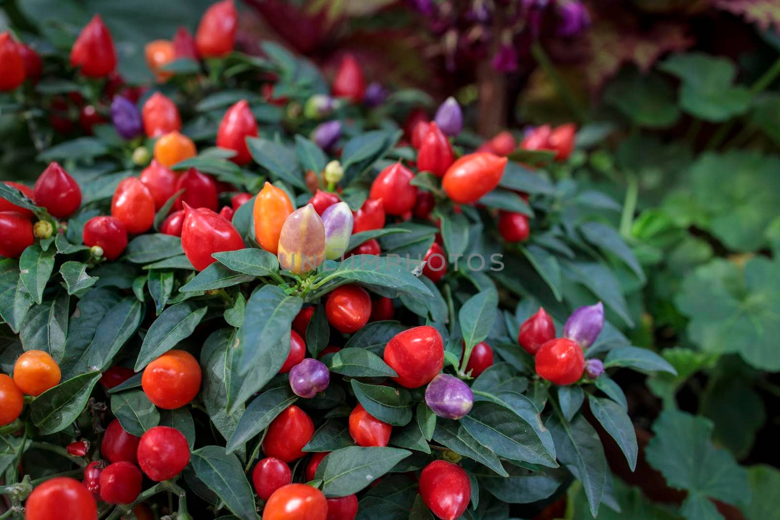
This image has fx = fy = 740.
* **width across the glossy red fruit at x=206, y=236:** 0.020 meters
* **depth to the glossy red fruit at x=206, y=236:** 0.257 meters
* **gripper opening for the purple pepper at x=448, y=397:** 0.016 meters
* **distance camera to the green leaf at x=356, y=468:** 0.244 meters
